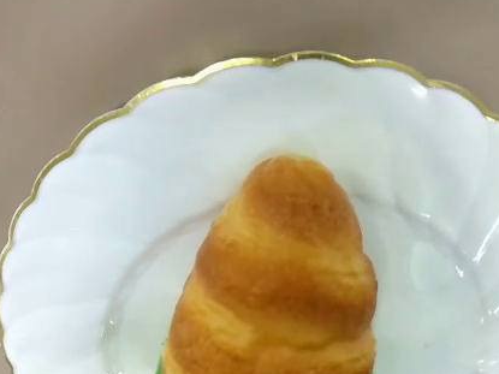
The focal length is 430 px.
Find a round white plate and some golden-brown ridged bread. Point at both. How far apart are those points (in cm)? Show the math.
Round white plate: pixel (465, 217), depth ≈ 11.6 cm
Golden-brown ridged bread: pixel (268, 357), depth ≈ 9.9 cm
Gap in the image plane ≈ 6.8 cm
Depth gap = 11.6 - 9.9 = 1.7 cm
Distance = sqrt(gap in the image plane^2 + depth gap^2) = sqrt(6.8^2 + 1.7^2) = 7.0 cm
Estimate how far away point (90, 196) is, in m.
0.119
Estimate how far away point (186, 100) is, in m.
0.104
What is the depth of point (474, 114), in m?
0.099
